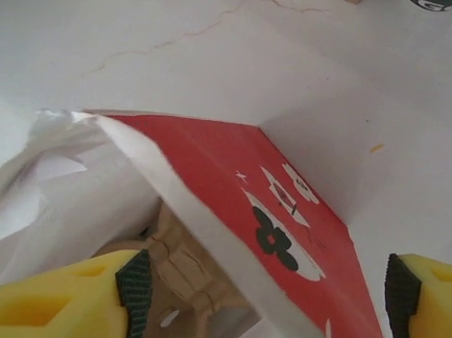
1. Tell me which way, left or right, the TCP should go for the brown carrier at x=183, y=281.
left
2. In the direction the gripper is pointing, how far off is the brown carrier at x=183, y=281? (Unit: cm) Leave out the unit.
14
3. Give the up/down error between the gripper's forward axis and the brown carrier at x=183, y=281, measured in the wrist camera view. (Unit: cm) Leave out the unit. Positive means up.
-16
